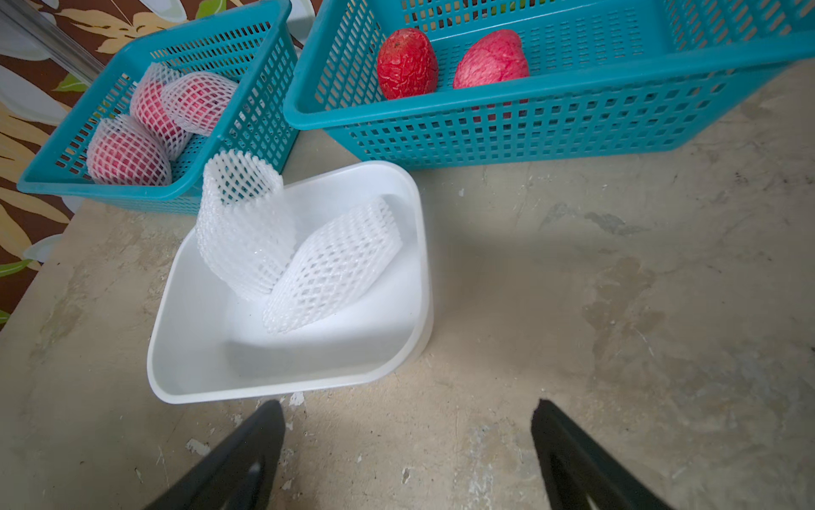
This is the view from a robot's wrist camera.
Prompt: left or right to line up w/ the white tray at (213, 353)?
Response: Left.

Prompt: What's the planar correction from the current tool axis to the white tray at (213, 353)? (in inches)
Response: Left by 7.5 inches / down by 4.7 inches.

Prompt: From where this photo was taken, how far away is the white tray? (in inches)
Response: Around 11.1 inches.

